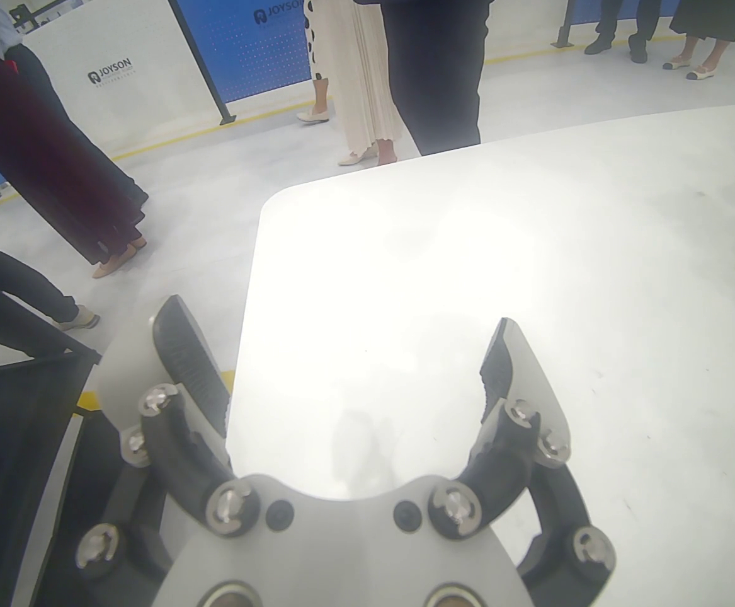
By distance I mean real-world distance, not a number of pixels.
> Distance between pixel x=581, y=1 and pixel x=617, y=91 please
The estimated distance from pixel x=617, y=91 to pixel x=581, y=1 is 3.5 feet.
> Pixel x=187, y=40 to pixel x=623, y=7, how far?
The direct distance between pixel x=187, y=40 and pixel x=623, y=7 works out to 11.4 feet.
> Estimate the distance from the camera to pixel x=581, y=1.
In this image, the depth of pixel x=581, y=1 is roughly 7.3 feet.
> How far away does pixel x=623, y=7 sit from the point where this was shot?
The distance from the camera to pixel x=623, y=7 is 7.3 feet.
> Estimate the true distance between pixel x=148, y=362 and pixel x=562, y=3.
distance from pixel x=148, y=362 to pixel x=562, y=3 is roughly 11.9 feet
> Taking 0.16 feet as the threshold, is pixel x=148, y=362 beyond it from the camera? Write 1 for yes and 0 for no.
1
